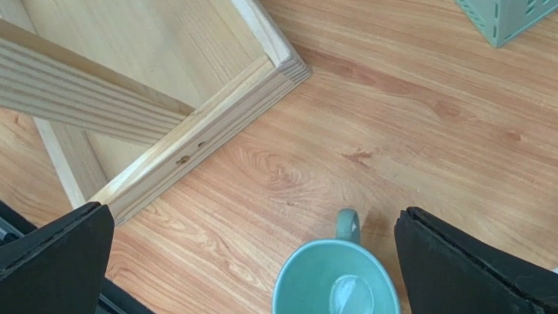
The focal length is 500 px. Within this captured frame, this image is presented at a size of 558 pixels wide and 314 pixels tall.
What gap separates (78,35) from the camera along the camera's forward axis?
0.525 meters

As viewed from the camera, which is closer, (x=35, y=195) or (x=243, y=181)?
(x=243, y=181)

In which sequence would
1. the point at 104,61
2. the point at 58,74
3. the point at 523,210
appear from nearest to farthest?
the point at 58,74 < the point at 523,210 < the point at 104,61

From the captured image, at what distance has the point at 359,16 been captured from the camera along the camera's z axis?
16.44 inches

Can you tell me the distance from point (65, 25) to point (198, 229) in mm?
283

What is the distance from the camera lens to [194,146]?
416 mm

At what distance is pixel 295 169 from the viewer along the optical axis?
419mm

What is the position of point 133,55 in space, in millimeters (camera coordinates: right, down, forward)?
(-148, -103, 494)

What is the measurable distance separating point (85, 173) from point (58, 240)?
0.370 meters

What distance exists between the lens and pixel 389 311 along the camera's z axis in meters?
0.333

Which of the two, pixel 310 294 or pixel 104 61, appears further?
pixel 104 61

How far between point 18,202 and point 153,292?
7.99 inches

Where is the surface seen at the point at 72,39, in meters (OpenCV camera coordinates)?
(-0.225, -0.128, 0.527)

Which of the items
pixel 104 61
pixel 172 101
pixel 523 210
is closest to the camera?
pixel 523 210

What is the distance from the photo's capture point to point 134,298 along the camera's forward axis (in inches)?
17.99

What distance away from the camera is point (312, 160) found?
1.359 ft

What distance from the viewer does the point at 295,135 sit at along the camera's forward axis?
0.422 m

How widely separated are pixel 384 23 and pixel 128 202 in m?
0.268

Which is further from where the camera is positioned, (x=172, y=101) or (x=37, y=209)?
(x=37, y=209)

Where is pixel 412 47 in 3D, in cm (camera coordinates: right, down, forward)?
(10.5, -8.7, 39.8)

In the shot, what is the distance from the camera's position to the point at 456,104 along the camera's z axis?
380 millimetres

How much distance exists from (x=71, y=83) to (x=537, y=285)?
27.3 cm

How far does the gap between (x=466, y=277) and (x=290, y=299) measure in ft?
0.870
